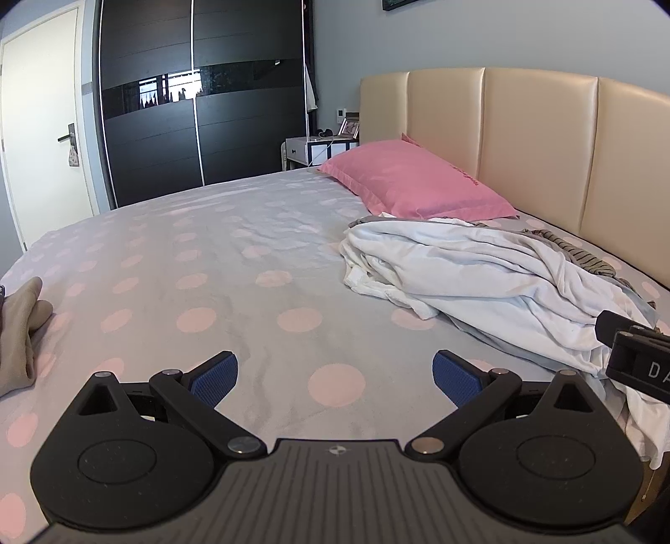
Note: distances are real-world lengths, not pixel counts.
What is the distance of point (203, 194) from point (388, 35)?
4.424 ft

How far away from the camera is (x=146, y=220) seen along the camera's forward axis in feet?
3.322

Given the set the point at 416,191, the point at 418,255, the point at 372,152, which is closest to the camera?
the point at 418,255

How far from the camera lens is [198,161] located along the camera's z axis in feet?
6.971

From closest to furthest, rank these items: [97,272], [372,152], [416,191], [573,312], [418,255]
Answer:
[573,312] < [418,255] < [97,272] < [416,191] < [372,152]

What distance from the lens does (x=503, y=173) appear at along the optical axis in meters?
1.008

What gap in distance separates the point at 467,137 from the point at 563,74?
50.7cm

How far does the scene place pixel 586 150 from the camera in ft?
2.222

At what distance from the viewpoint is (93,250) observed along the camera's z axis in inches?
31.36

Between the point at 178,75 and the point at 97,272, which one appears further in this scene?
the point at 178,75

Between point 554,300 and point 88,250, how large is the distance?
1244 millimetres

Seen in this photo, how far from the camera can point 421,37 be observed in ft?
3.870

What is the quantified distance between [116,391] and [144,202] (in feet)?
5.045

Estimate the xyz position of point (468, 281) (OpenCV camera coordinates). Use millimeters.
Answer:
(203, 0, 458)

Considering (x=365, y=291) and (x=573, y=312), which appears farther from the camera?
(x=365, y=291)

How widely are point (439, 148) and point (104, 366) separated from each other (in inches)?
55.14

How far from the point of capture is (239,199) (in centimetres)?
115.7

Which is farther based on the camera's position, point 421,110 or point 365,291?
point 421,110

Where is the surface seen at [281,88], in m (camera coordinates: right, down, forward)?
(-0.456, -1.541, 2.138)

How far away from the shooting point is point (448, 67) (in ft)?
3.702

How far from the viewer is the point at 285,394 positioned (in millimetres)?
365

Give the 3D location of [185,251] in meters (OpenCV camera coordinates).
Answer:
(-0.399, -0.079, 0.747)

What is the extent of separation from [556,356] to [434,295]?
0.712 ft
